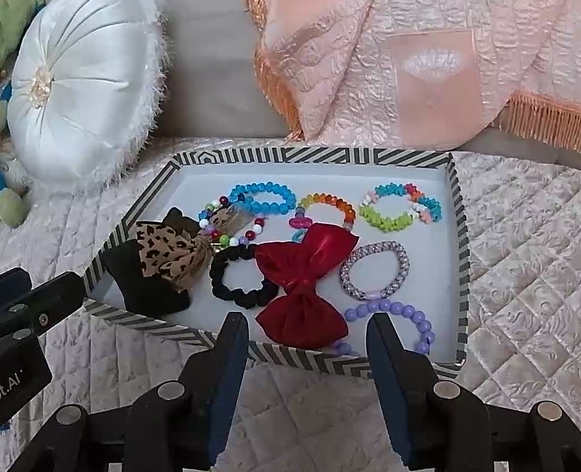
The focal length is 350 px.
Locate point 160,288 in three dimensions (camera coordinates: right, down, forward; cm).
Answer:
(-10.6, 4.3, 27.3)

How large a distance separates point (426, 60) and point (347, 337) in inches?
11.78

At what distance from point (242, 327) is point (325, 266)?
163 millimetres

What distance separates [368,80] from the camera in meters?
0.387

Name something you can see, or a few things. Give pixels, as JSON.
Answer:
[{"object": "sparkly woven bangle", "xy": [375, 270]}, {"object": "lilac bead bracelet", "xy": [405, 323]}]

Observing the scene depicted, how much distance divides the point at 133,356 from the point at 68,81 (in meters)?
0.406

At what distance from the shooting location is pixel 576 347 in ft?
0.630

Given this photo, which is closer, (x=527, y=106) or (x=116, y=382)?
(x=116, y=382)

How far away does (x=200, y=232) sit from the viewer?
33.2 centimetres

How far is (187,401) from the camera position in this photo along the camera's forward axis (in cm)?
7.5

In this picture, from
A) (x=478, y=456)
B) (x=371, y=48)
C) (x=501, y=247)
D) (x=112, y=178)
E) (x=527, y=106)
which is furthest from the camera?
(x=112, y=178)

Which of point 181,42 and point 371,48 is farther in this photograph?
point 181,42

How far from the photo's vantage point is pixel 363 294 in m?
0.263

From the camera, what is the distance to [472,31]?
0.287 meters

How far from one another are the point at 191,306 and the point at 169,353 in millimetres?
46

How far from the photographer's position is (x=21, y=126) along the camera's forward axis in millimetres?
464

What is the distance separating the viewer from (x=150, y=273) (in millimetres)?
275

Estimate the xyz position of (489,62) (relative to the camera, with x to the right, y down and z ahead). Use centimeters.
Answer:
(20.5, -18.0, 29.2)
